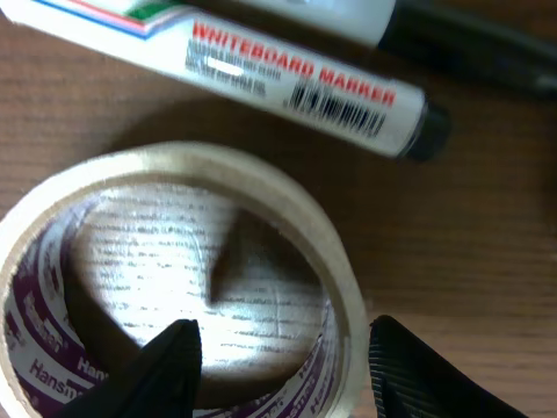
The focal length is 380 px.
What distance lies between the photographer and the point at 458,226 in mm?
101

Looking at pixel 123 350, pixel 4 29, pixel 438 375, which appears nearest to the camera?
pixel 438 375

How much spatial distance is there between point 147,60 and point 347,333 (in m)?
0.074

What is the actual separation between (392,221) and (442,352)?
44mm

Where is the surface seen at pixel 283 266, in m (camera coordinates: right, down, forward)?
(0.002, 0.016, 0.106)

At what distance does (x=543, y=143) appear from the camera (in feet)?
0.312

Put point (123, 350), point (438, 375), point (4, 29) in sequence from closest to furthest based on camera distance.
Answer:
point (438, 375) → point (4, 29) → point (123, 350)

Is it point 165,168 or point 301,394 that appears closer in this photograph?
point 165,168

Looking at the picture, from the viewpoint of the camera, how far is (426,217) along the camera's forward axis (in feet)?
0.331

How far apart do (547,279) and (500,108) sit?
5.0 centimetres

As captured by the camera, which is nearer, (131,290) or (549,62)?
(549,62)

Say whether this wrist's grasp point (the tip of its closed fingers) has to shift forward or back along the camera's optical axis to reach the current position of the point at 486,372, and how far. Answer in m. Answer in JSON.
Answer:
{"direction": "forward", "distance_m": 0.017}

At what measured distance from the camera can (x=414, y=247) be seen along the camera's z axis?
10.3 centimetres

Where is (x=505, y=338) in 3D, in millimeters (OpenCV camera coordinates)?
(67, 38, 109)

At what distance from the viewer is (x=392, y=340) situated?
3.12 inches

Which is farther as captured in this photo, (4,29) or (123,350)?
(123,350)

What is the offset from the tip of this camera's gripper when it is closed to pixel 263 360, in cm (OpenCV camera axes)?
(-0.5, 1.1, 1.9)

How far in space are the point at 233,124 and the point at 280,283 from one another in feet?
0.150

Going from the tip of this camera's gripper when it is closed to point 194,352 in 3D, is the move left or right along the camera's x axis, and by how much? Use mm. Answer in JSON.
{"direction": "left", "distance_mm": 21}

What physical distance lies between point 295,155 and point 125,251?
0.055m

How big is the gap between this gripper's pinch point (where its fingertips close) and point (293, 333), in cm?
1.7

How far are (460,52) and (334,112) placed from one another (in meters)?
0.031

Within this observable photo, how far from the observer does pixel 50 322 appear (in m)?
0.102

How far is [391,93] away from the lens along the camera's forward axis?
79mm

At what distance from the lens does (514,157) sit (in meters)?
0.096

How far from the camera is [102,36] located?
0.079 m

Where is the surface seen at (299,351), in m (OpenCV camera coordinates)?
(0.006, 0.042, 0.112)
